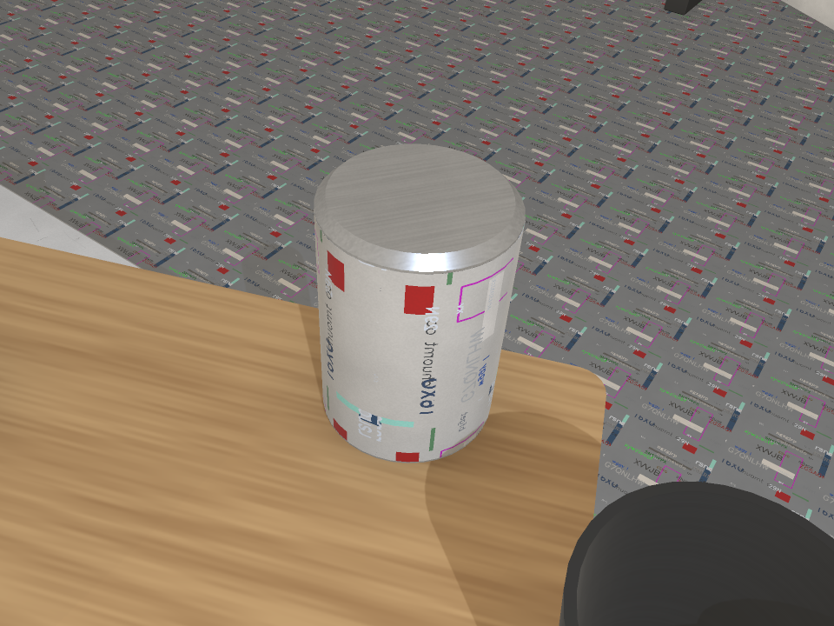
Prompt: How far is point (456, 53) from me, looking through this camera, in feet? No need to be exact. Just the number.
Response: 9

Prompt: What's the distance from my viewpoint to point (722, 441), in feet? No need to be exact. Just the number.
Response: 5

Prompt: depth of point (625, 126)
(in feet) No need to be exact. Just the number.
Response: 8

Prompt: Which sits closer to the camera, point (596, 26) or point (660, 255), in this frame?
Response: point (660, 255)

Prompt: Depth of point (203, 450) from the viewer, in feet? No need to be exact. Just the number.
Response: 1

